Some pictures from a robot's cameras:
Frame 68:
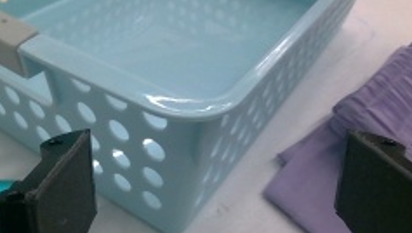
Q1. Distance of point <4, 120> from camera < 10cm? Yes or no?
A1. No.

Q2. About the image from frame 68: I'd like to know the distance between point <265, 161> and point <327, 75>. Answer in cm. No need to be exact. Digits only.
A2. 11

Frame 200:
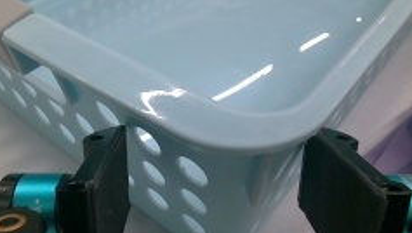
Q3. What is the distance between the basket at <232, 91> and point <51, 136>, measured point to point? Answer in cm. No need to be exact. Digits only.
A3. 9

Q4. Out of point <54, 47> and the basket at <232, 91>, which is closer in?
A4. point <54, 47>

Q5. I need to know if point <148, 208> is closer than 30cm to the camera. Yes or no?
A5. Yes.

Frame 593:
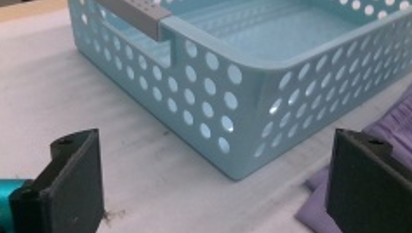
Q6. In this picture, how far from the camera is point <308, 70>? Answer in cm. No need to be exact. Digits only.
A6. 20

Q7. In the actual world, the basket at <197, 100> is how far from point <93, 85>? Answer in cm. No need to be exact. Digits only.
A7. 11

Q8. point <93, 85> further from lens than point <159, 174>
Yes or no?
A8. Yes.

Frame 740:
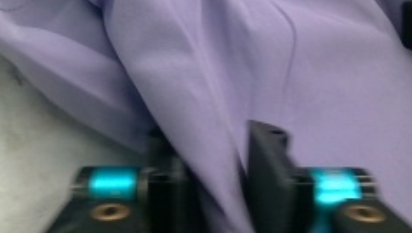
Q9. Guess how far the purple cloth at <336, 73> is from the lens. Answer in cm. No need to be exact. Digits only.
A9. 14

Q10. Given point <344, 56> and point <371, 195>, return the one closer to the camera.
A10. point <371, 195>

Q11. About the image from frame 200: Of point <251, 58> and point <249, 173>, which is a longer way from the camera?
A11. point <251, 58>

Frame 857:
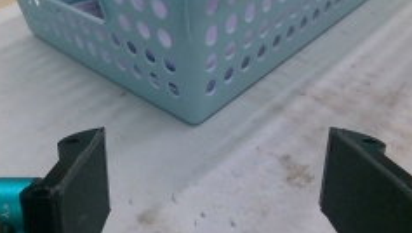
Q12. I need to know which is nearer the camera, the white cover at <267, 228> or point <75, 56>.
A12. white cover at <267, 228>

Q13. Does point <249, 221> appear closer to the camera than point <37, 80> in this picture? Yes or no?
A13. Yes.

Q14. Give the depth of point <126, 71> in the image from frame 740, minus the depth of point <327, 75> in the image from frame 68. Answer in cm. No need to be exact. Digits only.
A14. -19

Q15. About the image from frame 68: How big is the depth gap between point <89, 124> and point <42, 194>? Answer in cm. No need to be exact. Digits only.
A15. 7

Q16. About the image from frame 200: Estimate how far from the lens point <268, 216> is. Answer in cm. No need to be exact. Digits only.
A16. 14

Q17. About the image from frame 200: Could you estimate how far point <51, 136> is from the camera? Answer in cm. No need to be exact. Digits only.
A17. 16

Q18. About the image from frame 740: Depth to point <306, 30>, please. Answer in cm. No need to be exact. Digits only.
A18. 14

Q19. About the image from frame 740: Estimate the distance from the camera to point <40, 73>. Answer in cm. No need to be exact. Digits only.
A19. 9

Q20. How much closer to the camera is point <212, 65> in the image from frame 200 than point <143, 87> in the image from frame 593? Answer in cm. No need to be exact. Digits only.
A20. 5

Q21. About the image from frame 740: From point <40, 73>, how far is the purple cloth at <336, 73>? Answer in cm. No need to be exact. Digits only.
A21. 10

